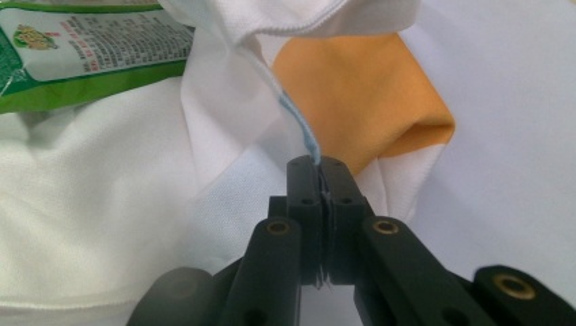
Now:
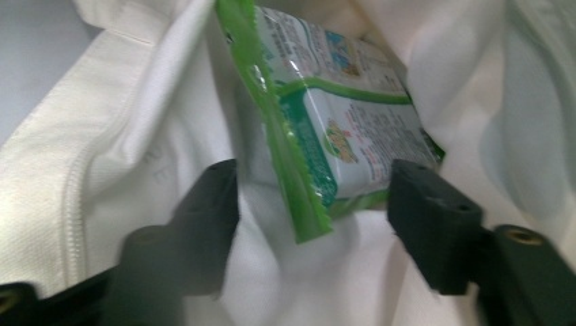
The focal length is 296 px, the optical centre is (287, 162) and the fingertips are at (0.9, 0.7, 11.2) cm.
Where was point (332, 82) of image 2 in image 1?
[42, 4]
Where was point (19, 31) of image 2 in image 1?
out of view
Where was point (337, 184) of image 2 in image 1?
[24, 65]
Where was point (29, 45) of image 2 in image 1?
out of view
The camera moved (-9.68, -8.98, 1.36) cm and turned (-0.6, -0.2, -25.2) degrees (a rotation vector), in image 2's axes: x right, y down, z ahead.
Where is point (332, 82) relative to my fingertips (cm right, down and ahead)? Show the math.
Match in image 1: (42, 4)
Lens distortion: small
Without the rotation = (42, 4) rotated by (0.6, 0.2, 25.2) degrees = (133, -89)
Shift in x = 133 - 332 = -199 px
Pixels from centre = 133 - 287 = -154 px
Depth = (focal length * move right - pixels from centre * move ahead) / shift = (296 * (-9.68) - (-154) * 1.36) / (-199) = (-2865.28 - (-209.44)) / (-199) = -2655.84 / (-199) = 13.3 cm
Right of the camera = (x - centre x) * depth / focal length = (332 - 287) * 13.3 / 296 = 2.0 cm
Down from the camera = (y - centre y) * depth / focal length = (82 - 162) * 13.3 / 296 = -3.6 cm
From the fingertips = (right, down, depth) - fingertips = (2.0, -3.6, 13.3) - (0.9, 0.7, 11.2) = (1.1, -4.3, 2.1) cm
Between the fingers? no
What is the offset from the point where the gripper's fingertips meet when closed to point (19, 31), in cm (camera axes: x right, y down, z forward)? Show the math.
Match in image 1: out of view, so can't triangulate
Estimated depth ~ 19.5 cm
Right of the camera = (x - centre x) * depth / focal length = (19 - 287) * 19.5 / 296 = -17.7 cm
Down from the camera = (y - centre y) * depth / focal length = (31 - 162) * 19.5 / 296 = -8.6 cm
From the fingertips = (right, down, depth) - fingertips = (-17.7, -8.6, 19.5) - (0.9, 0.7, 11.2) = (-18.6, -9.3, 8.3) cm
Between the fingers? no
